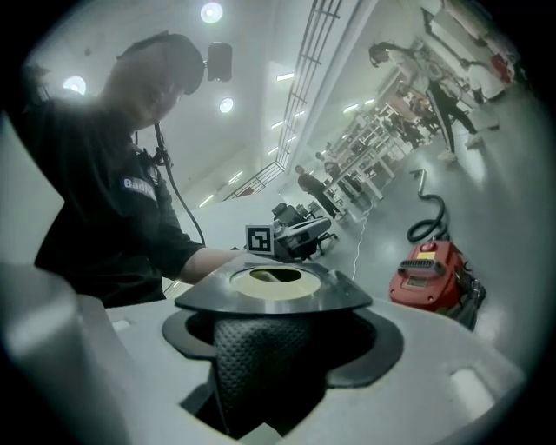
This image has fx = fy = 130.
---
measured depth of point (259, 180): 6.6 meters
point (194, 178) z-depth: 5.9 meters
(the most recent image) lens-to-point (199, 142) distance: 4.5 meters
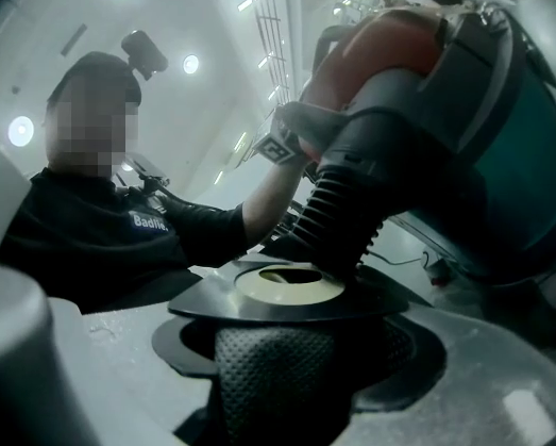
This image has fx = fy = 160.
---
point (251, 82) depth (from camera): 5.6 meters
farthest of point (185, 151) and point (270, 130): point (185, 151)
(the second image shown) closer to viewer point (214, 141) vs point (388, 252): point (388, 252)
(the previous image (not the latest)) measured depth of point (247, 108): 4.4 meters
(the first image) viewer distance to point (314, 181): 3.0 meters
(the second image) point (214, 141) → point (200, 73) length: 3.1 meters
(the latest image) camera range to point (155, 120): 3.9 meters
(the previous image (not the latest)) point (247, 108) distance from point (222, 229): 5.1 meters
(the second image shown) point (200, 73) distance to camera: 3.8 meters
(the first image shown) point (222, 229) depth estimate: 4.0 meters
